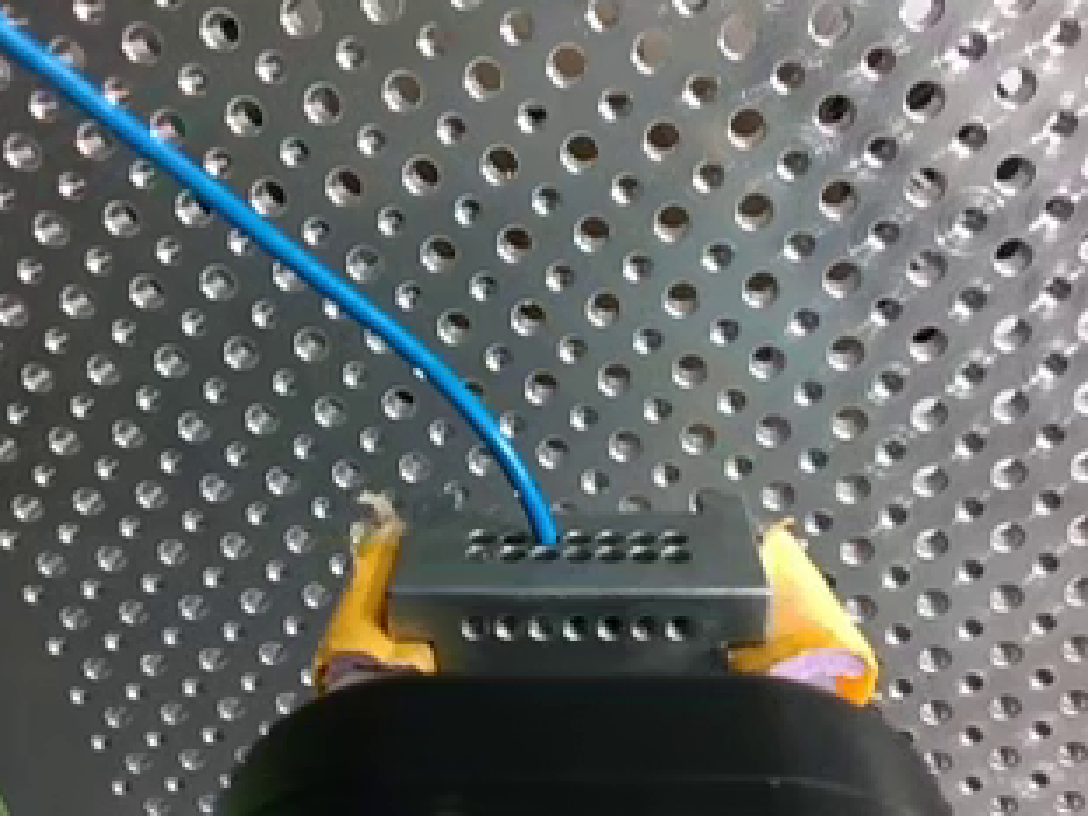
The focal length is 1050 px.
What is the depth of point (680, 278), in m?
0.267
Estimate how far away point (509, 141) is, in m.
0.256
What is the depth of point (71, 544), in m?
0.321
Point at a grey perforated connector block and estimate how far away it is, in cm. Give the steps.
Location: (634, 597)
Endpoints: (392, 592), (763, 581)
Apparent size = sqrt((763 - 392)**2 + (592 - 581)**2) = 371 px
Real size ~ 4.2 cm
Depth = focal length * real size / apparent size = 1050 * 4.2 / 371 = 11.9 cm
